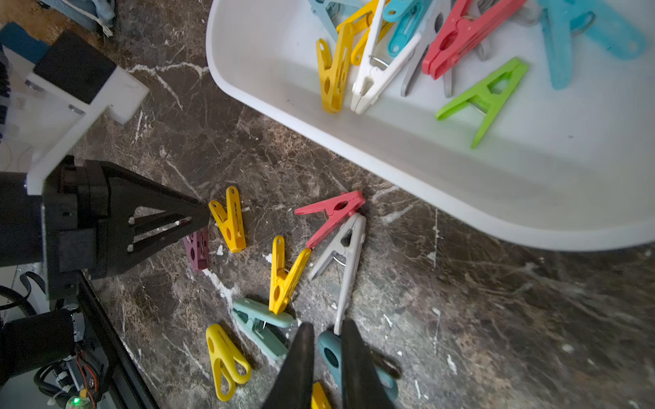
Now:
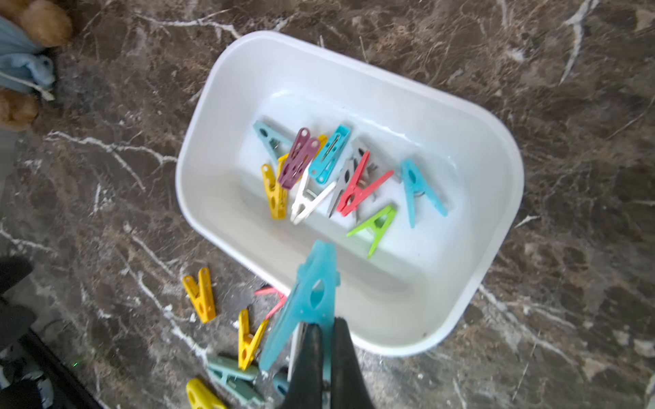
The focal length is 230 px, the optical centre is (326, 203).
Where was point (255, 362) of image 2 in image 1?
[290, 309]
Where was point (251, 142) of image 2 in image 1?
[303, 23]
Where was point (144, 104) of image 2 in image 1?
[189, 16]
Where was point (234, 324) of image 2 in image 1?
[267, 258]
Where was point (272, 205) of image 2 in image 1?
[325, 89]
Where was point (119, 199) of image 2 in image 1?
[158, 123]
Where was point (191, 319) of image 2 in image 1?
[218, 252]
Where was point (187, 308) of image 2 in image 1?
[214, 239]
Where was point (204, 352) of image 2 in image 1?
[229, 292]
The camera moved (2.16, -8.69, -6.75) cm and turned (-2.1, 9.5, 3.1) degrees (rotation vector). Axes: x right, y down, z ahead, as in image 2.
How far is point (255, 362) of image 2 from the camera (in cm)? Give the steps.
Same point in image 1: (290, 309)
Lens distortion: small, but non-square pixels can throw off triangulation
Depth by eye ≈ 25.2 cm
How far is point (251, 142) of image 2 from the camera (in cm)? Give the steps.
Same point in image 1: (303, 23)
Lens distortion: small, but non-square pixels can throw off triangulation
Depth by eye ≈ 25.3 cm
